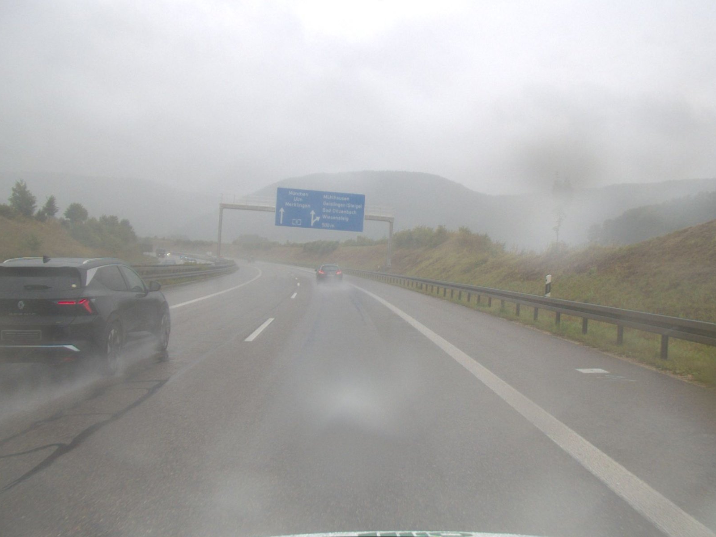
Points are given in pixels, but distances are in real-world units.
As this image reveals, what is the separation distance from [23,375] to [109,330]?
105 cm

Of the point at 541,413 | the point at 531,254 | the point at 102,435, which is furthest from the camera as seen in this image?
the point at 531,254

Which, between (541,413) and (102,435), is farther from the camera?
(541,413)

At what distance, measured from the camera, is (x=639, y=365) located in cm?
1084

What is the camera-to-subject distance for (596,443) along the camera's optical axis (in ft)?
20.1

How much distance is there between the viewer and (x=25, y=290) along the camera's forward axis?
778 centimetres

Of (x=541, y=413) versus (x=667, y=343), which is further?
(x=667, y=343)

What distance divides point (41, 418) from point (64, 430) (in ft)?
0.88

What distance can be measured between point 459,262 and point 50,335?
175ft

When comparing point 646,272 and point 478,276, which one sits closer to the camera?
point 646,272

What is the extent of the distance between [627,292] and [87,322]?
1892cm

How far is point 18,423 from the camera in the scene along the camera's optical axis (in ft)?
22.8

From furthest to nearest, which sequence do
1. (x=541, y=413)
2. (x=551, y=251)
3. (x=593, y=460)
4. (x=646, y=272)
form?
1. (x=551, y=251)
2. (x=646, y=272)
3. (x=541, y=413)
4. (x=593, y=460)

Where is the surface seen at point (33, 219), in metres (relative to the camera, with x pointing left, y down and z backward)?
(3.48, -0.51, -7.86)

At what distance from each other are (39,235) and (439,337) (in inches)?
354

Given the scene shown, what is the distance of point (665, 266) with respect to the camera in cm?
2256

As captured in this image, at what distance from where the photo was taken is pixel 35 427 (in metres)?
7.71

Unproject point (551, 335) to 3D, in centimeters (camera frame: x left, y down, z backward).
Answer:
(-418, 139, -1547)

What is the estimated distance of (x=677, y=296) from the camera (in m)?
19.7

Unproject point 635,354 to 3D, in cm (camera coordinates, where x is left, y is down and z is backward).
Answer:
(-478, 140, -1230)

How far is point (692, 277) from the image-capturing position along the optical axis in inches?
808

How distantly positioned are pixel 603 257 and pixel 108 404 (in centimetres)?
2538

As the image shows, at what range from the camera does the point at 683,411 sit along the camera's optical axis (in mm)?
7390
